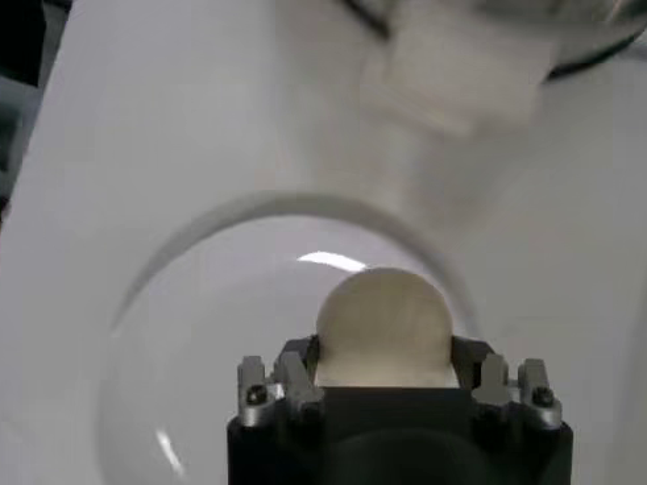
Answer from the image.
Give the depth of the spot at (x=352, y=442) relative to the camera. I need it in inches.
5.2 inches
distance from camera to the spot at (x=551, y=114), in inches?
16.1 inches
What's the camera's distance to the spot at (x=196, y=265), in inches?
14.2 inches
The spot at (x=638, y=403) — depth, in inches?
16.4 inches
How far into the scene is the spot at (x=378, y=421), counting from the camera, in inches?
5.6 inches
